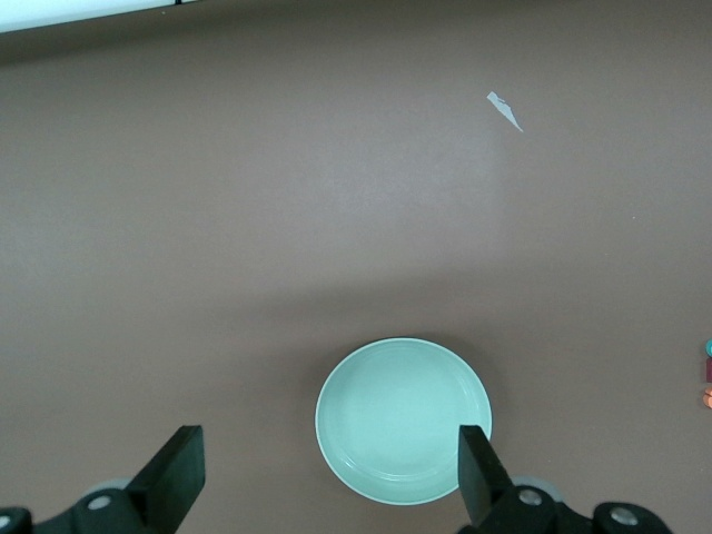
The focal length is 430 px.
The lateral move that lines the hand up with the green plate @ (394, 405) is 5.0 centimetres right.
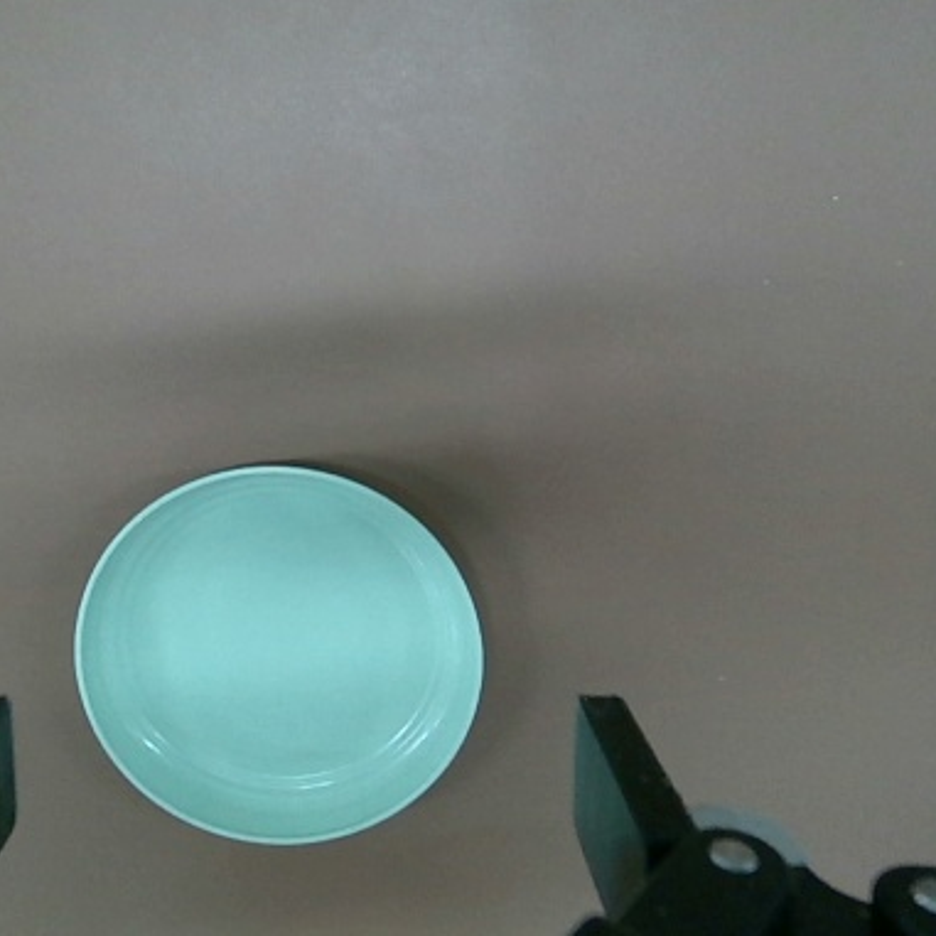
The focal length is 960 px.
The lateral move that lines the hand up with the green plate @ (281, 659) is 2.8 centimetres left.
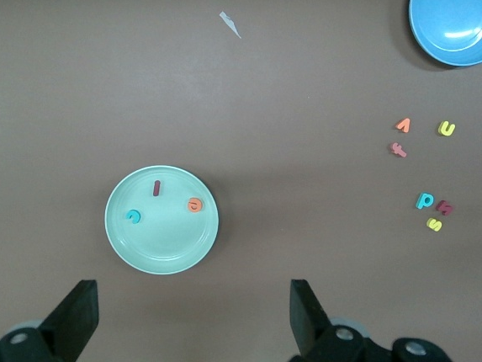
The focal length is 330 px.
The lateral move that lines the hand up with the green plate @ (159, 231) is 9.2 centimetres left.
